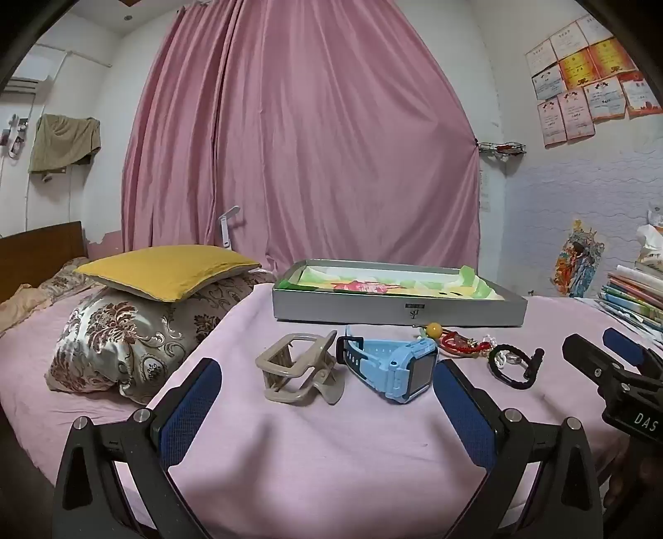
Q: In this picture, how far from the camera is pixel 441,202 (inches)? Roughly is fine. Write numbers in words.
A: Fifty-three inches.
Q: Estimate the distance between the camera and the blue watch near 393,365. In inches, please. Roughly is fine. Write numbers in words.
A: Six inches.
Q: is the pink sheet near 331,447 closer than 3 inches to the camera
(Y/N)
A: N.
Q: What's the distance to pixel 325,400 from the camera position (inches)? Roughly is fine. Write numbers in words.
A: Six inches.
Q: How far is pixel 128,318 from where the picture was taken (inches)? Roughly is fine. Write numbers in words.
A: Seventeen inches.
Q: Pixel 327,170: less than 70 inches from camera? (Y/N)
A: Y.
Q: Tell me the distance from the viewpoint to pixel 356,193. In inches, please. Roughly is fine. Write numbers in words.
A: Fifty-five inches.
